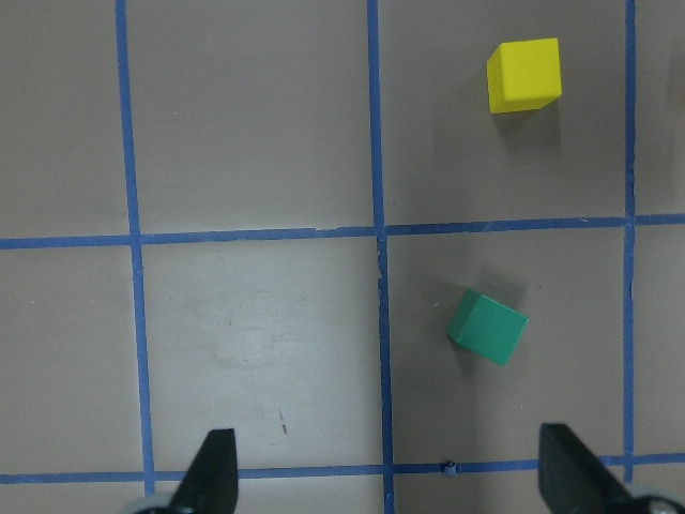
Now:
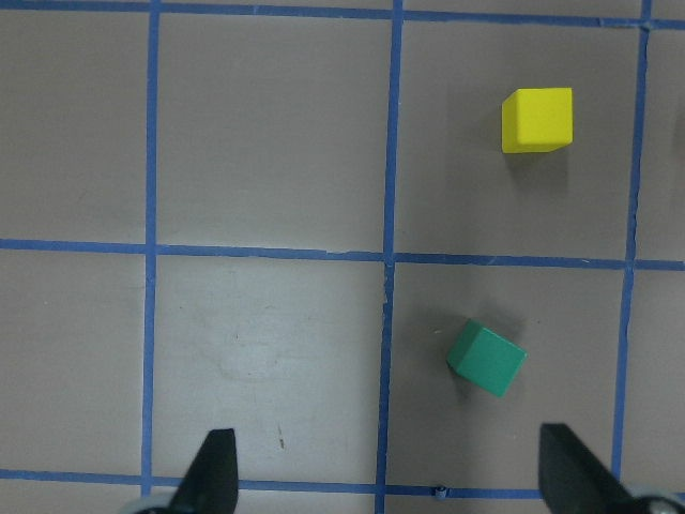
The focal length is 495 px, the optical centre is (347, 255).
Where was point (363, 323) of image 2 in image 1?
[358, 301]
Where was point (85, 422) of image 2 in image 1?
[82, 421]
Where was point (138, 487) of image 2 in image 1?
[141, 483]
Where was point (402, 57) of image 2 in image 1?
[380, 21]
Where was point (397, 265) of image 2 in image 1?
[389, 238]
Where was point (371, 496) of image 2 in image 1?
[379, 476]
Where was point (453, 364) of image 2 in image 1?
[453, 335]
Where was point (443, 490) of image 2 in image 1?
[452, 466]
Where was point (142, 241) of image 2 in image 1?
[126, 232]
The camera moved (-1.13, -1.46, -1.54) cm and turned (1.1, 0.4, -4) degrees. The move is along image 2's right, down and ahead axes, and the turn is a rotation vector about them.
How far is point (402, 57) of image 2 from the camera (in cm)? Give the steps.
Match in image 1: (380, 21)
Lens distortion: small
Corrected for the turn = (380, 21) rotated by (-1.1, -0.4, 4) degrees = (392, 35)
Shift in y = 35 − 57 = -22 px
Pixels from centre = 35 − 255 = -220 px
Depth = (focal length × move down − pixels from centre × move ahead) / shift = (495 × (-1.46) − (-220) × (-1.54)) / (-22) = (-722.7 − 338.8) / (-22) = -1061.5 / (-22) = 48.2 cm
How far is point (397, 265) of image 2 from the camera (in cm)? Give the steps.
Match in image 1: (389, 238)
Lens distortion: small
Corrected for the turn = (389, 238) rotated by (-1.1, -0.4, 4) degrees = (386, 250)
Shift in y = 250 − 265 = -15 px
Pixels from centre = 250 − 255 = -5 px
Depth = (focal length × move down − pixels from centre × move ahead) / shift = (495 × (-1.46) − (-5) × (-1.54)) / (-15) = (-722.7 − 7.7) / (-15) = -730.4 / (-15) = 48.7 cm
